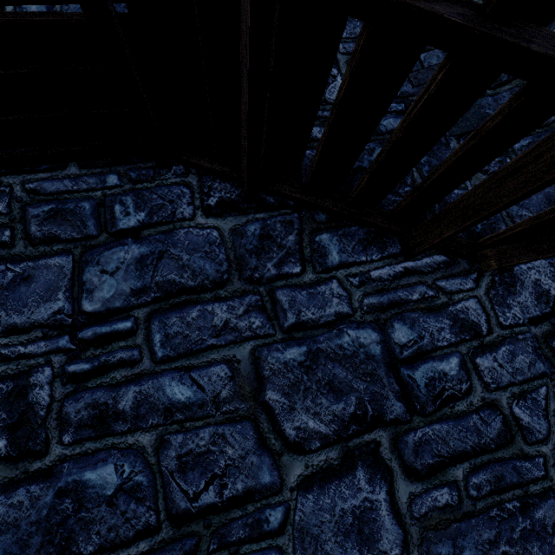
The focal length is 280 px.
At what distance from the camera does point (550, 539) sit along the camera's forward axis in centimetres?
205

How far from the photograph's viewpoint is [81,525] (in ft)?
5.73

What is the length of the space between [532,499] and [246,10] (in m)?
3.57

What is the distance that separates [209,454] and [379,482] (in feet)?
4.07

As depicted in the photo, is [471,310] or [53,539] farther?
[471,310]

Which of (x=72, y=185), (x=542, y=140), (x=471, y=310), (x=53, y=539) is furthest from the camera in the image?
(x=471, y=310)

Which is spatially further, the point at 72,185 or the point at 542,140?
the point at 72,185

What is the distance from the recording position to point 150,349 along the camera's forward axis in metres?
2.05

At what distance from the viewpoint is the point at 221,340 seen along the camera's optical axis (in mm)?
2123

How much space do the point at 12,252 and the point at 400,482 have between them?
3.35 metres

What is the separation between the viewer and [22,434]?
5.99 ft

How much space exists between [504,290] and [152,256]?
3.10 meters

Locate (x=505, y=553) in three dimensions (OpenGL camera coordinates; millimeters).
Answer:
(1637, -1987, -1996)

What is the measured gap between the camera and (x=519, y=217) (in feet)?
9.04

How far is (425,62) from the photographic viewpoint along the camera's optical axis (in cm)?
305

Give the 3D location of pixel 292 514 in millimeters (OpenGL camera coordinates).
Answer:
(104, -1622, -1897)

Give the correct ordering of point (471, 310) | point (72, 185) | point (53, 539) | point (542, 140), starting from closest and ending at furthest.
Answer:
point (542, 140) < point (53, 539) < point (72, 185) < point (471, 310)

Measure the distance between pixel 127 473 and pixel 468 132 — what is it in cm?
425

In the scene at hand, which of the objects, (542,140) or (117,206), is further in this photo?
(117,206)

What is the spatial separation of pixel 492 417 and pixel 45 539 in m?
3.23

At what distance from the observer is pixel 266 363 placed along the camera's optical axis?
212 cm

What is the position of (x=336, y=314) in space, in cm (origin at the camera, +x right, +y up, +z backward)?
(48, -30, -228)

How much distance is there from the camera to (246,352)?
6.97ft
